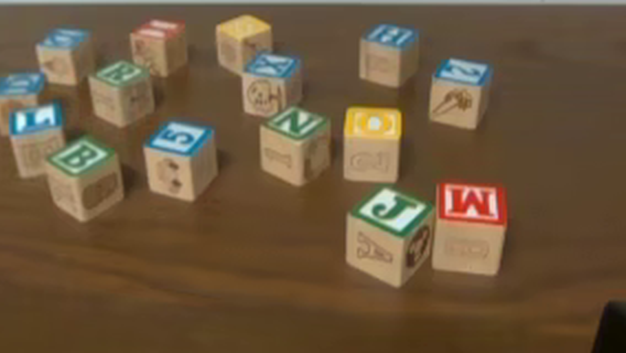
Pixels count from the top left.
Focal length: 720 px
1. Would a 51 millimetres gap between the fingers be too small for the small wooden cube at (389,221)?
Nope
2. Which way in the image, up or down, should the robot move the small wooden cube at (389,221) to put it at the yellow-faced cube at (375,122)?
Up
